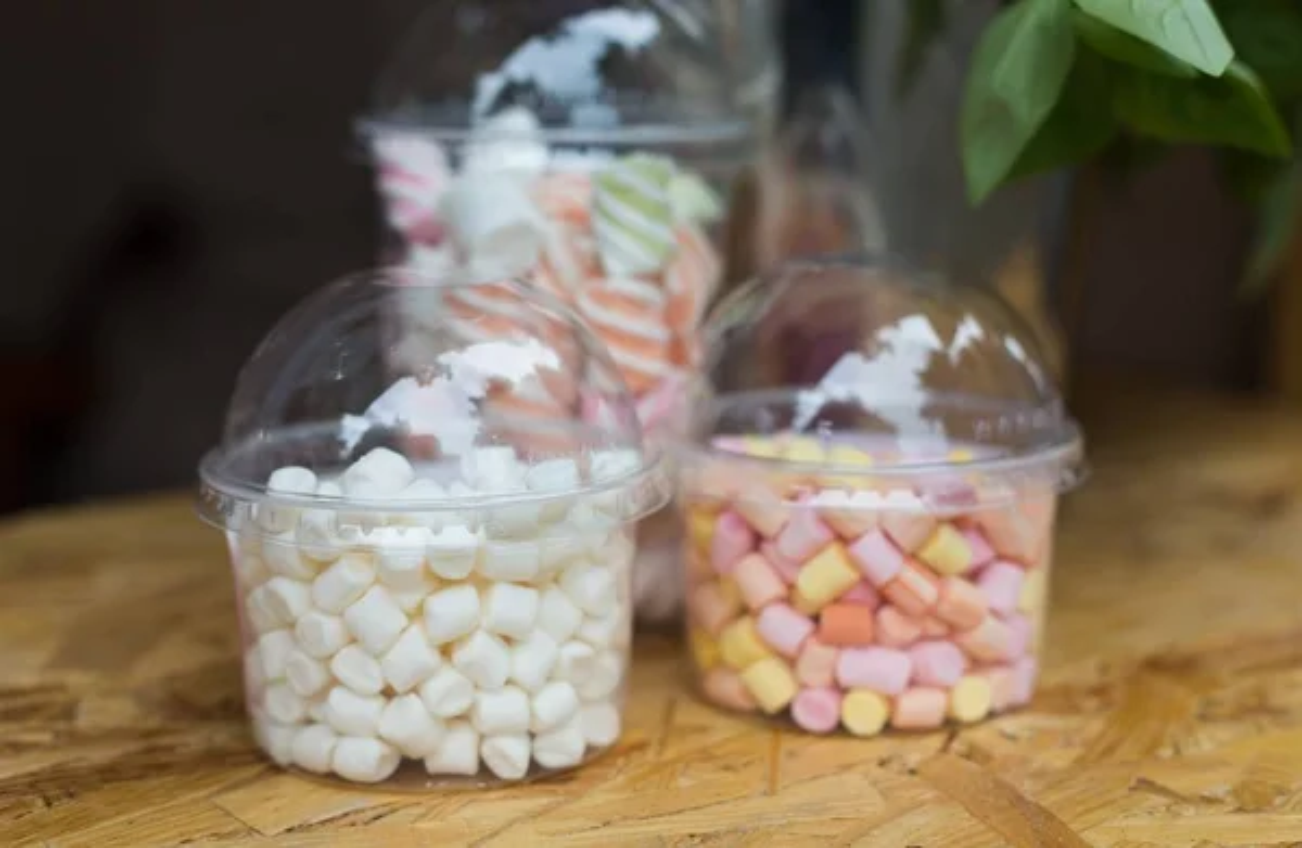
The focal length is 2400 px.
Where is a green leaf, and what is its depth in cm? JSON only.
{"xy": [1205, 111], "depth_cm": 54.4}
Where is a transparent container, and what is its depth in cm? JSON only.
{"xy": [430, 534], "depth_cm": 49.5}
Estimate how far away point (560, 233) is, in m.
0.58
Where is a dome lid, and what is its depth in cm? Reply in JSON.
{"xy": [435, 404], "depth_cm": 51.8}
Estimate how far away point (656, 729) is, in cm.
54.5
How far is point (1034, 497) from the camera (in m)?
0.55
